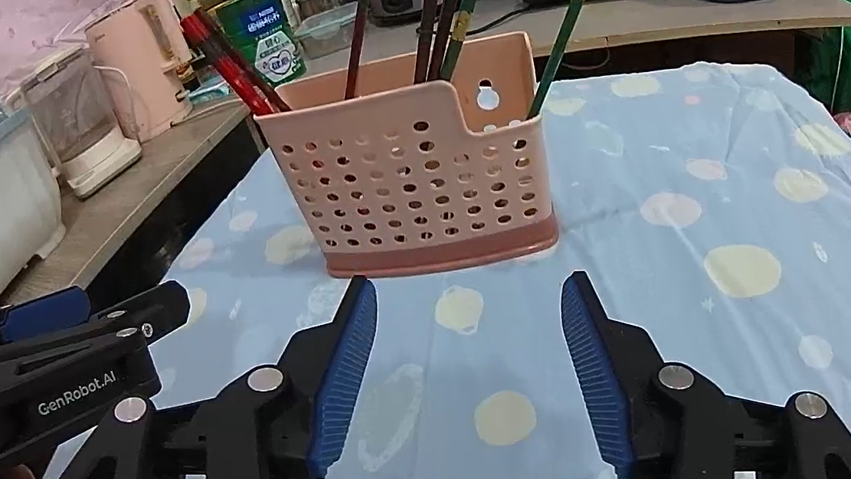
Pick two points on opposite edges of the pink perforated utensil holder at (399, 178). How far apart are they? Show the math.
Actual size ≈ 15.8 cm
Edges: (388, 59), (434, 271)
Size in pixels = √((434 − 388)² + (271 − 59)²) = 217 px
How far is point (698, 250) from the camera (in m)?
0.297
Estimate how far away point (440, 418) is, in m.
0.239
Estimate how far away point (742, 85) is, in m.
0.484
